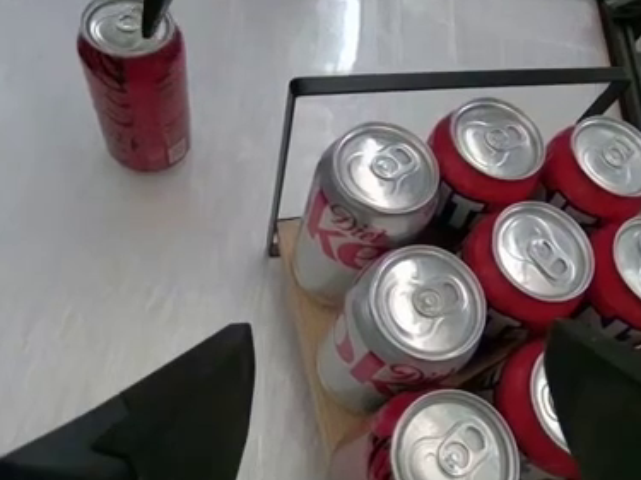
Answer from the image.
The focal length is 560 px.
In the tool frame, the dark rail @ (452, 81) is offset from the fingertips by 4.4cm right, 4.4cm up and 21.4cm forward.
